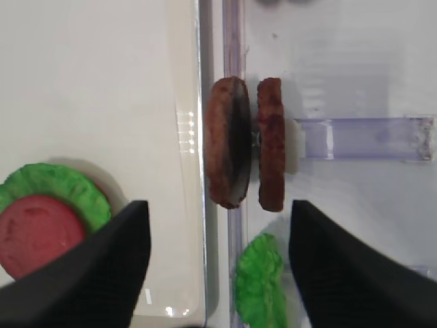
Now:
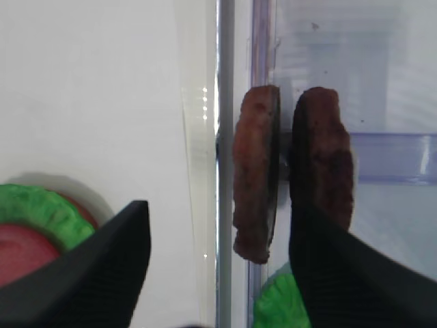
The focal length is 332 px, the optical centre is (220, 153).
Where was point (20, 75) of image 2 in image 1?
[50, 80]
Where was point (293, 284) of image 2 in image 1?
[265, 242]
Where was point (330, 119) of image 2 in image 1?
[271, 95]
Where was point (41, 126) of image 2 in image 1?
[65, 120]
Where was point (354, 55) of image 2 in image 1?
[306, 57]
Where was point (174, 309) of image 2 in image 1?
[171, 270]
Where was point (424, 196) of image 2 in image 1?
[370, 168]
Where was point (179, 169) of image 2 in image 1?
[173, 152]
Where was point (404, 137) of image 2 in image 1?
[350, 120]
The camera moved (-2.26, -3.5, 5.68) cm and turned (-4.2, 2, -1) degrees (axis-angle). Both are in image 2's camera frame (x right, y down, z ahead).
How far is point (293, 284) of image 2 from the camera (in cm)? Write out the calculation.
In image 1: (265, 242)
Lens distortion: small
Corrected for the turn = (265, 242) rotated by (4.2, -2, 1) degrees = (251, 217)
Parallax in y = 217 − 284 = -67 px
Pixels from centre = 217 − 153 = 64 px
Depth = (focal length × move down − pixels from centre × move ahead) ÷ parallax = (332 × (-3.5) − 64 × 5.68) ÷ (-67) = (-1162 − 363.52) ÷ (-67) = -1525.52 ÷ (-67) = 22.8 cm
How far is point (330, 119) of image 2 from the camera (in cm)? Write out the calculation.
In image 1: (271, 95)
Lens distortion: small
Corrected for the turn = (271, 95) rotated by (4.2, -2, 1) degrees = (261, 71)
Parallax in x = 261 − 330 = -69 px
Pixels from centre = 261 − 220 = 41 px
Depth = (focal length × move right − pixels from centre × move ahead) ÷ parallax = (332 × (-2.26) − 41 × 5.68) ÷ (-69) = (-750.32 − 232.88) ÷ (-69) = -983.2 ÷ (-69) = 14.2 cm
